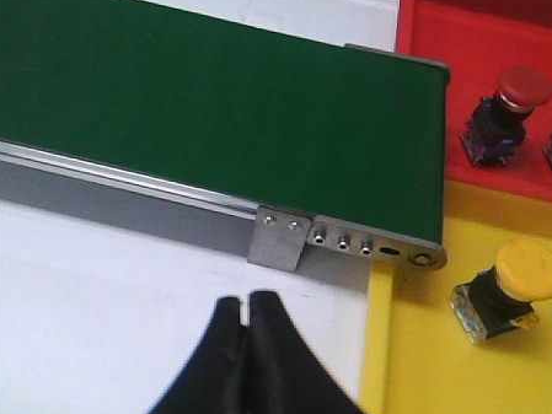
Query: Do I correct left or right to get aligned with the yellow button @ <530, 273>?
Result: right
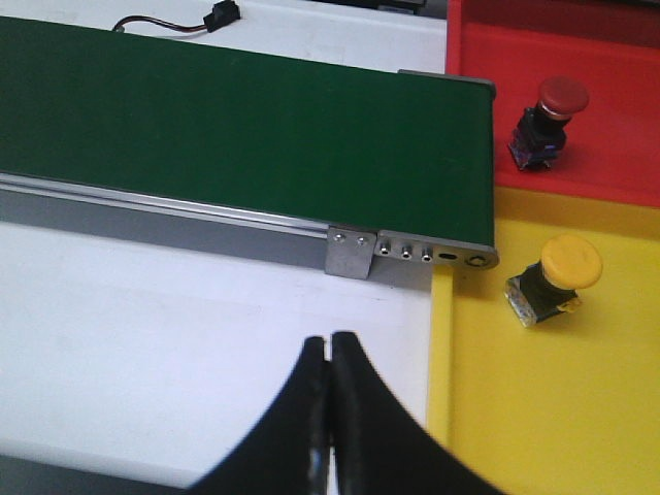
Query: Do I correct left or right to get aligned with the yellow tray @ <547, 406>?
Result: right
